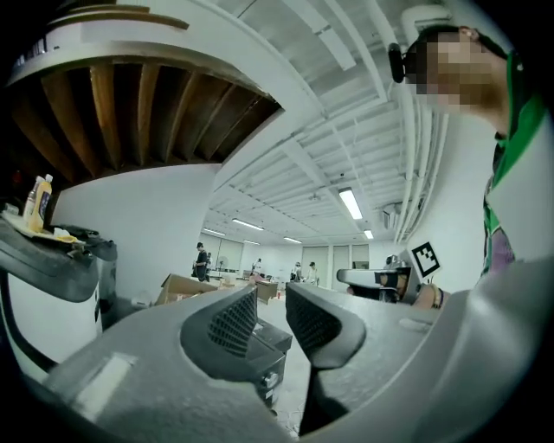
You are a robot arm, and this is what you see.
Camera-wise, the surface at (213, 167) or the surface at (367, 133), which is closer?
The surface at (367, 133)
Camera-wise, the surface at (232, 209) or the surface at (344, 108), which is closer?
The surface at (344, 108)
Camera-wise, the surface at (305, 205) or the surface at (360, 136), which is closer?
The surface at (360, 136)
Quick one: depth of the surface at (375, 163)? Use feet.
5.1 feet
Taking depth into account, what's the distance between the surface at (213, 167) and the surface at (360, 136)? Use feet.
6.7 feet
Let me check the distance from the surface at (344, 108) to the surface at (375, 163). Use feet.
3.8 feet
